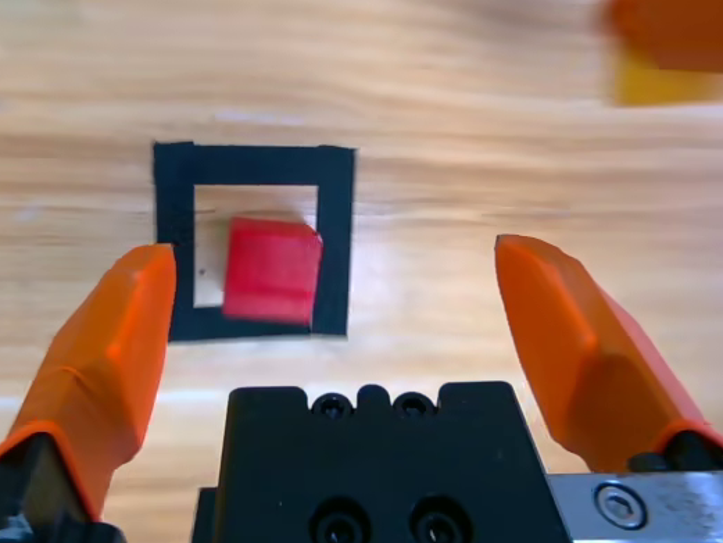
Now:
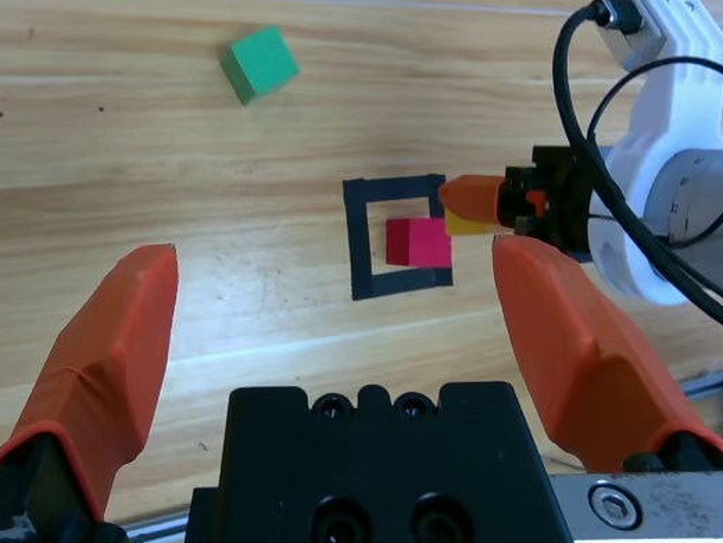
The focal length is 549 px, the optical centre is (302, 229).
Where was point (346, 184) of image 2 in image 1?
[159, 149]
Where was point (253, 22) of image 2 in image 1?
out of view
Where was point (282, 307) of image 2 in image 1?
[28, 340]
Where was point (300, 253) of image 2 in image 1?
[65, 257]
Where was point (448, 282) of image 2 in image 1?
[335, 330]
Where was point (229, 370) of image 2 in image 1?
out of view
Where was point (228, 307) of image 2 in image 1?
out of view
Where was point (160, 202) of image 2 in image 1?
out of view
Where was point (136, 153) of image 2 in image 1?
out of view
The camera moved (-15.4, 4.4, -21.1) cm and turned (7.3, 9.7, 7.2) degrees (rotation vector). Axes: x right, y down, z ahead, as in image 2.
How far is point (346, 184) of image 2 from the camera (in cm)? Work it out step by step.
In image 1: (159, 149)
Lens distortion: small
Corrected for the turn = (159, 149) rotated by (-7.3, -9.7, -7.2) degrees = (51, 242)
Parallax in x = 51 - 346 = -295 px
Pixels from centre = 51 - 302 = -251 px
Depth = (focal length · move right - pixels from centre · move ahead) / parallax = (549 · (-15.4) - (-251) · (-21.1)) / (-295) = (-8454.6 - 5296.1) / (-295) = -13750.7 / (-295) = 46.6 cm
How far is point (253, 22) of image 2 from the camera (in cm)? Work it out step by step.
In image 1: out of view, so can't triangulate
Depth by eye ≈ 44.0 cm
